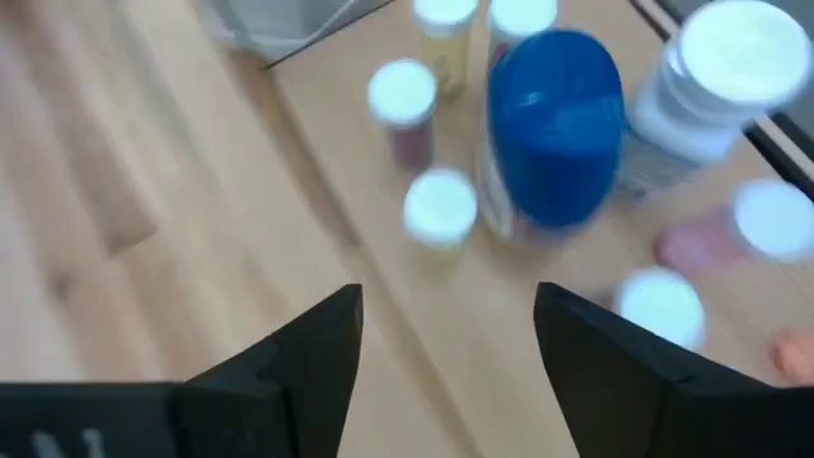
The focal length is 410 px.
Question: To wedge a folded napkin into the gap between the bigger white bottle at 712,76 and the white-capped bottle at 438,209, which side of the white-capped bottle at 438,209 should it go against, from the camera's view: right or left?
A) right
B) left
Answer: A

Question: Ranking the objects by how close they appear to the image's bottom edge, closest first, does the white-capped bottle at 438,209 rank above the bigger white bottle at 712,76?
A) no
B) yes
Answer: B

Question: If we cropped this photo down to only its right half, would the large blue bottle at 555,127 still be in it?
A) no
B) yes
Answer: B

Question: If the arms must not cross, with one working from the image's left and the other from its right, which object goes to the right arm, the bigger white bottle at 712,76 or the large blue bottle at 555,127?
A) the bigger white bottle
B) the large blue bottle
Answer: A

